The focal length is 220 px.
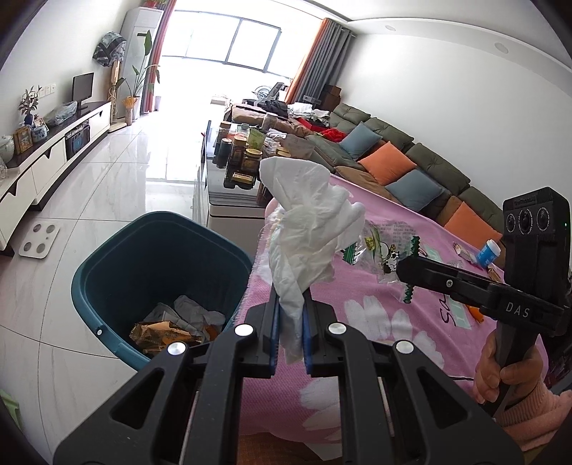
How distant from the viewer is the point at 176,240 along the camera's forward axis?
0.27 metres

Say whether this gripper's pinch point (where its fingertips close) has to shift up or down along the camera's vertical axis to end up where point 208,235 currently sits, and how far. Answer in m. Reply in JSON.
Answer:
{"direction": "up", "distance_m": 0.028}

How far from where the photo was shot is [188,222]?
0.27 metres

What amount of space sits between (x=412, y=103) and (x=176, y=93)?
388.8 centimetres

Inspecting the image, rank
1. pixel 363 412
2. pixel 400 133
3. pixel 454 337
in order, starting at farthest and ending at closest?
pixel 400 133
pixel 454 337
pixel 363 412

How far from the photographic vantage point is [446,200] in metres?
1.32

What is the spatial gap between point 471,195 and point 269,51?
4.29 meters

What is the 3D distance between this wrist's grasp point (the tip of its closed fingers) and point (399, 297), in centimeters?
16.2

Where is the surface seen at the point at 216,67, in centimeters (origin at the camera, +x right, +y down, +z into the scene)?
(-138.2, -312.9, 320.8)

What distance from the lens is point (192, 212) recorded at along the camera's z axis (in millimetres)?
1268

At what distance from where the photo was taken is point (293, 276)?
0.10 m

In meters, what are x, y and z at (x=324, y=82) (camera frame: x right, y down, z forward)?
(0.558, -2.348, 2.878)

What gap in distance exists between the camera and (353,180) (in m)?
1.53

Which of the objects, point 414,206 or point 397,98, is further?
point 397,98

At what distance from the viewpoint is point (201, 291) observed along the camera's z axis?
0.32 metres

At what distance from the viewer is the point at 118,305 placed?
201mm

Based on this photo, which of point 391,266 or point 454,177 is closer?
point 391,266

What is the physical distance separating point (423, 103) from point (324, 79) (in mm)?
1793

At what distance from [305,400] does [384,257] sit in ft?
0.42

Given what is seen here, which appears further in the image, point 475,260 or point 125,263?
point 475,260

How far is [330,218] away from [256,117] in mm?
2125

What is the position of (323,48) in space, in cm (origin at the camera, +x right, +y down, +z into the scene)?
(53.3, -278.1, 247.3)

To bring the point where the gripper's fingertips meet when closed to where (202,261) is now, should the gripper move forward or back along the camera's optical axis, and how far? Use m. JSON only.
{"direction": "forward", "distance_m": 0.161}

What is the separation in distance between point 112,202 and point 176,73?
11.483 ft

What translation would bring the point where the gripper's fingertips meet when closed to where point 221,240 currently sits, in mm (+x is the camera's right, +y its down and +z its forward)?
(-87, -22, 148)

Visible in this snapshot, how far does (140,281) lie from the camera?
9.33 inches

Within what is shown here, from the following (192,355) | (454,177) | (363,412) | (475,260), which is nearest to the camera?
(363,412)
